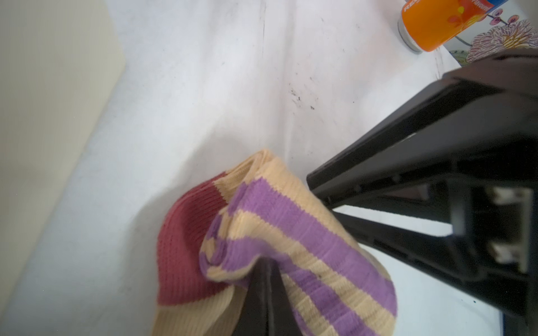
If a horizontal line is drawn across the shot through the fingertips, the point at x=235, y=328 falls below it.
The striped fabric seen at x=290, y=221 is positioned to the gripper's right.
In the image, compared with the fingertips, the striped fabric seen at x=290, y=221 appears higher.
